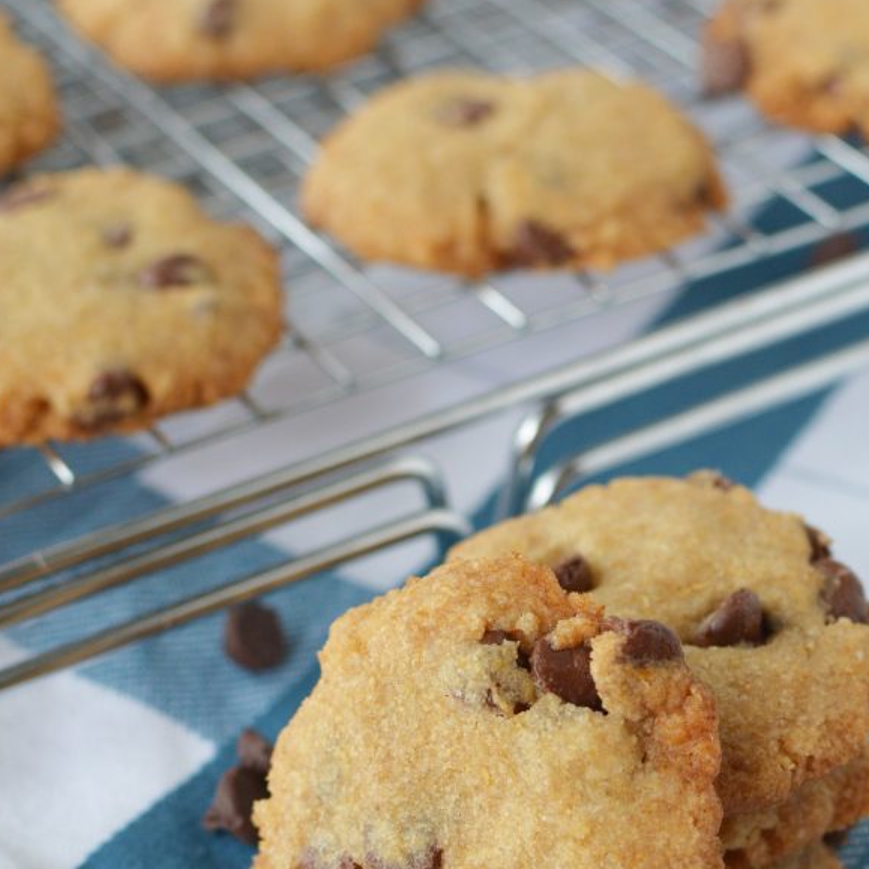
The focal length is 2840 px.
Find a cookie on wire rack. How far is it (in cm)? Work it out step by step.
Location: (512, 174)
Endpoints: (305, 180), (716, 167)
Size in pixels = √((716 - 305)² + (180 - 167)²) = 411 px
Actual size ≈ 6.0 cm
Distance = focal length × actual size / size in pixels = 2840 × 6.0 / 411 = 41.5 cm
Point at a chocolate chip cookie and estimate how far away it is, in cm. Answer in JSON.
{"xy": [497, 821], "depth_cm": 30.2}
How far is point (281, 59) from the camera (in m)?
0.465
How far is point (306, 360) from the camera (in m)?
0.434
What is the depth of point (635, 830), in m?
0.298
